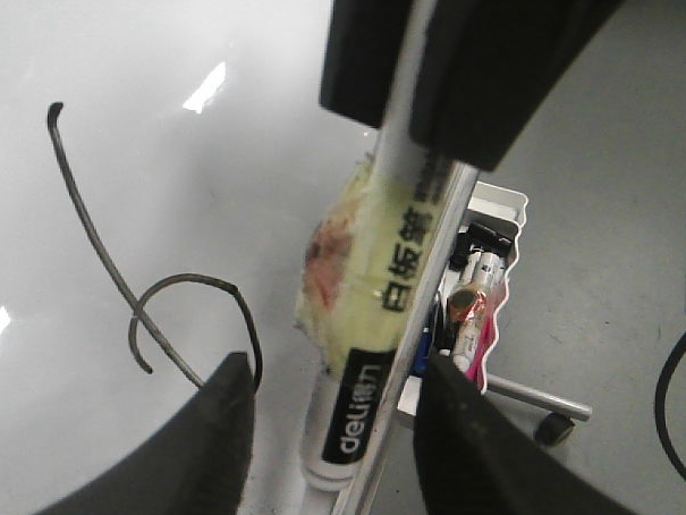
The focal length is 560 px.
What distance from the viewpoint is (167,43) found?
192 millimetres

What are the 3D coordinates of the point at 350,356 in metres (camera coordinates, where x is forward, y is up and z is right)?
(0.104, -0.018, 0.001)

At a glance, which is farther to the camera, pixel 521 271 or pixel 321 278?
pixel 521 271

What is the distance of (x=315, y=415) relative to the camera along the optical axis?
115 mm

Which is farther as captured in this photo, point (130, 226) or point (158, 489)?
point (130, 226)

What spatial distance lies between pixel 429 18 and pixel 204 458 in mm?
68

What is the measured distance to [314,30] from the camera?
23.5cm

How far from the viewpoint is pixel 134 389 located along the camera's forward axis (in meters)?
0.17

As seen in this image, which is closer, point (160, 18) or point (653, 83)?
point (160, 18)

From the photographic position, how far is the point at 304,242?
0.697 feet

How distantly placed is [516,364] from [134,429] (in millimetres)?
1095

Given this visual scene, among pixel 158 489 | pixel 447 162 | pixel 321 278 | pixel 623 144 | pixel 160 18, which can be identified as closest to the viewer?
pixel 158 489

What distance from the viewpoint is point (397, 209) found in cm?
9.2

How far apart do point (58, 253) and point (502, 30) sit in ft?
0.45

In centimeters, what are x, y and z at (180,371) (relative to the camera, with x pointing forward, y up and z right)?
(17.9, -3.6, -5.1)

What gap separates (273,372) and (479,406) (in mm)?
113

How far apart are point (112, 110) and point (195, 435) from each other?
13.1cm

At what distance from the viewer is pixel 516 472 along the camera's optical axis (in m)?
0.07

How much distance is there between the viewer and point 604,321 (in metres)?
1.24

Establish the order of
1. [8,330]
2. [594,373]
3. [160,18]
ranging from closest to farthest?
[8,330], [160,18], [594,373]

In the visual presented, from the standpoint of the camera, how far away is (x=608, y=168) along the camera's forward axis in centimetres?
149.4

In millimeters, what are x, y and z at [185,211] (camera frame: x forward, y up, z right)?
(188, 16, -53)
